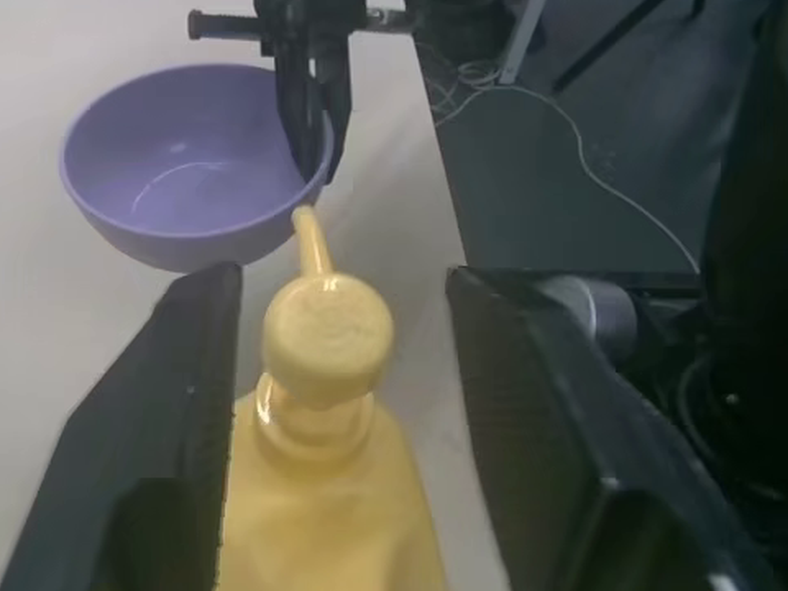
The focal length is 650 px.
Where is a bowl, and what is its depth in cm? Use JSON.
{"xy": [178, 168], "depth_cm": 36.0}
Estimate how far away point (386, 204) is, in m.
0.463
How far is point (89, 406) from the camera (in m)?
0.067
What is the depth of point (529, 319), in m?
0.075
